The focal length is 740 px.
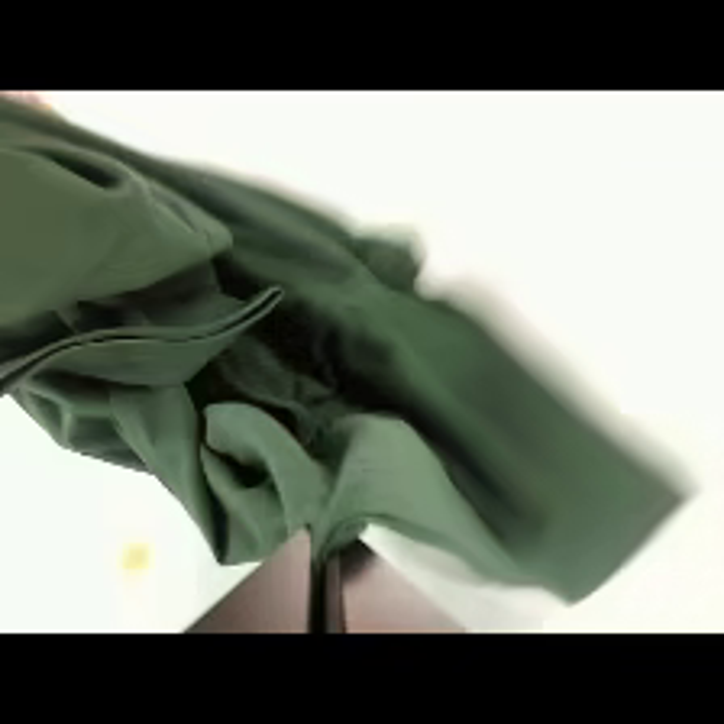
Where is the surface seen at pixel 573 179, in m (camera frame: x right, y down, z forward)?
(0.184, -0.159, 0.528)

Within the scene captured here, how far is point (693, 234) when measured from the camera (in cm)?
48.5

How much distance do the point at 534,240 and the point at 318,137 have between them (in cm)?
21.2

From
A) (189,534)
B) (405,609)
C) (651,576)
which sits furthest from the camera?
(189,534)

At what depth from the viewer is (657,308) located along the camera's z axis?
1.630 ft

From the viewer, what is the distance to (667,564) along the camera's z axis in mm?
461

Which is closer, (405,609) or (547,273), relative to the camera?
(405,609)

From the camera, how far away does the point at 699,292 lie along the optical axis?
480mm

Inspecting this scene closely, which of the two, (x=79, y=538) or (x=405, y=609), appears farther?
(x=79, y=538)

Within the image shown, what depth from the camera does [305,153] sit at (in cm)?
63.7

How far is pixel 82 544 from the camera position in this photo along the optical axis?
2.233 ft

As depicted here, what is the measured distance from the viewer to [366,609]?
0.463ft

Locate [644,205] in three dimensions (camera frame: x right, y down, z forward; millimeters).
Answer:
(223, -133, 502)

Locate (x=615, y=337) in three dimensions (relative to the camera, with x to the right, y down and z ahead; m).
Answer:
(0.204, -0.044, 0.501)

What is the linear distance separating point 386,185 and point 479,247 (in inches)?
3.96

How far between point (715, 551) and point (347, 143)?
16.16 inches

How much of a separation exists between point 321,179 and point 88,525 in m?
0.376

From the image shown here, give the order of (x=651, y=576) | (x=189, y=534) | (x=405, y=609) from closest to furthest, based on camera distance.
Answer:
(x=405, y=609), (x=651, y=576), (x=189, y=534)

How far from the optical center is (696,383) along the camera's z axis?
0.476m

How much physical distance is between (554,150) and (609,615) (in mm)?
324

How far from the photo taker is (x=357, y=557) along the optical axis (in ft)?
0.554

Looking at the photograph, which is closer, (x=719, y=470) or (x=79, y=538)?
(x=719, y=470)

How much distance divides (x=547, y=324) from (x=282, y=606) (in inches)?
16.79
